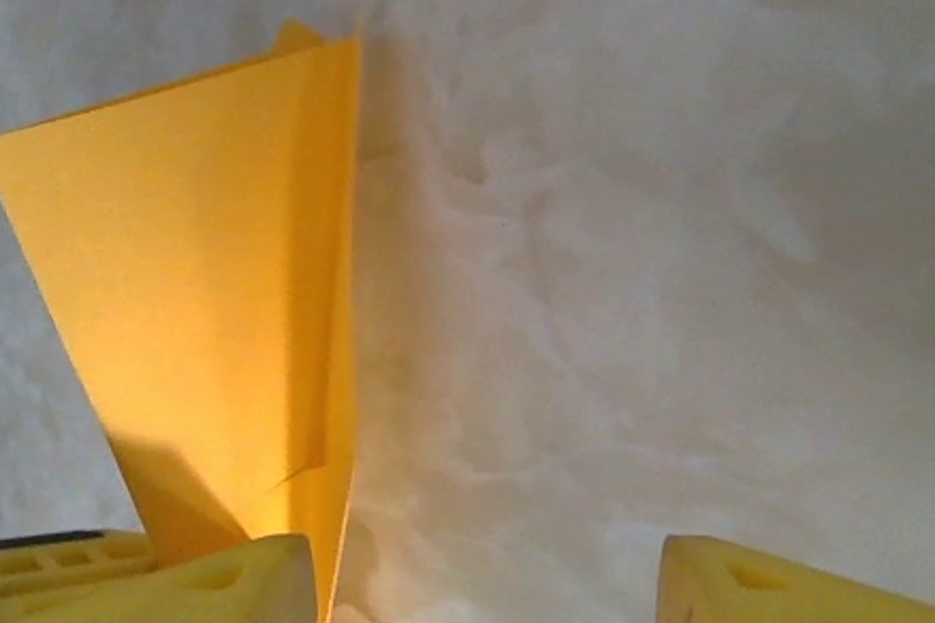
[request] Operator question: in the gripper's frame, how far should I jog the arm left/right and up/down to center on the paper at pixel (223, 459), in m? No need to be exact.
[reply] left by 0.06 meters, down by 0.04 meters
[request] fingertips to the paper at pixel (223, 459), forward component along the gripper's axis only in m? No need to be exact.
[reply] 0.07 meters
